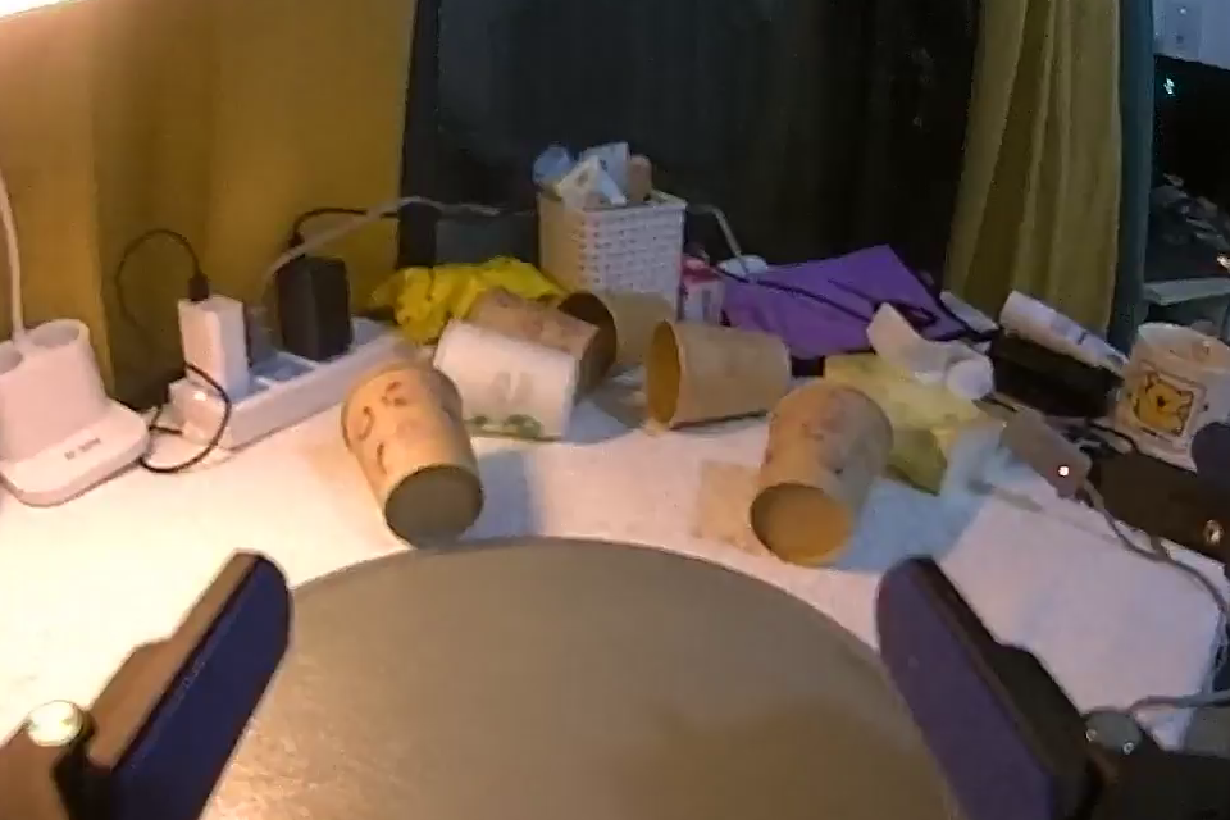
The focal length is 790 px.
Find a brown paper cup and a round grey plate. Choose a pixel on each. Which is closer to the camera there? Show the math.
Brown paper cup: pixel (706, 372), depth ~ 49.6 cm
Round grey plate: pixel (550, 816), depth ~ 23.8 cm
Depths: 23.8 < 49.6
Answer: round grey plate
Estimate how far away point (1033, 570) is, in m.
0.36
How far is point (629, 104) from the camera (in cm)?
93.8
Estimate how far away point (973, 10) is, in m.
1.01
